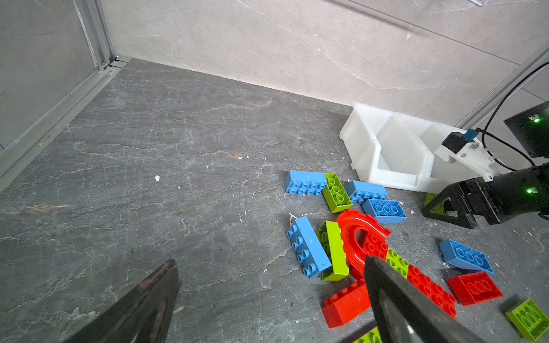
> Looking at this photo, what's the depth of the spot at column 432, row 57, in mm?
About 570 mm.
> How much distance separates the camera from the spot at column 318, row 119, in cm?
It's about 50.4 cm away.
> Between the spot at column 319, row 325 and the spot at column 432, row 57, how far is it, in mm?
roughly 718 mm
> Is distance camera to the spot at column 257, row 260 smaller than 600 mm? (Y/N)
Y
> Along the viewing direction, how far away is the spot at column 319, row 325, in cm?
21.4 cm.
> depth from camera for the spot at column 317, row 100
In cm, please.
About 57.3 cm.
